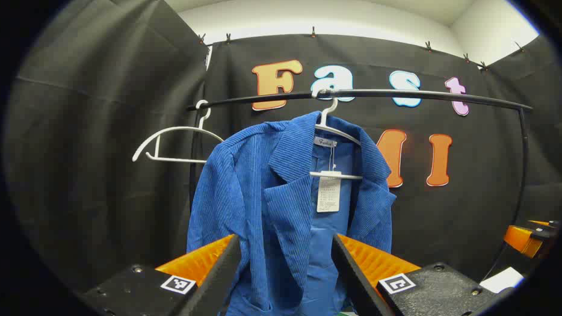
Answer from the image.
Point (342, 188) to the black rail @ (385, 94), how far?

8.9 inches.

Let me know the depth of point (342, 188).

14.5 inches.

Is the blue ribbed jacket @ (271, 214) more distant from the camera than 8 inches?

Yep.

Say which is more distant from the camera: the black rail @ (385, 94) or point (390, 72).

Point (390, 72).

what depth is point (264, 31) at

39.5 inches.

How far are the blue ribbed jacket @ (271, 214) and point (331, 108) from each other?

9.6 inches.

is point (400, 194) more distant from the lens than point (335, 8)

Nope.

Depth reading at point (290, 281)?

11.8 inches.

